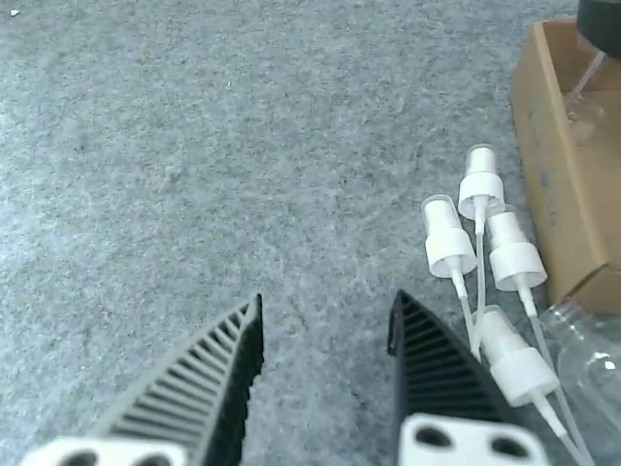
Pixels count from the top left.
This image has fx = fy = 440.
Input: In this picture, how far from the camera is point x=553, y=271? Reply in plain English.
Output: From where the picture was taken, point x=553, y=271 is about 19.0 centimeters away.
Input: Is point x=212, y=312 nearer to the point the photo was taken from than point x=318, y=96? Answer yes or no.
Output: yes
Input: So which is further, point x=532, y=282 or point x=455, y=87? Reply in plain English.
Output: From the camera's viewpoint, the farther of point x=532, y=282 and point x=455, y=87 is point x=455, y=87.
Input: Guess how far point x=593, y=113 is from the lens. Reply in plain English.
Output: Along the camera's viewing axis, point x=593, y=113 is 23.6 centimeters out.
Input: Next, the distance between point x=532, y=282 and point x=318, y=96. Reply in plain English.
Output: From point x=532, y=282 to point x=318, y=96 it is 15.6 centimeters.
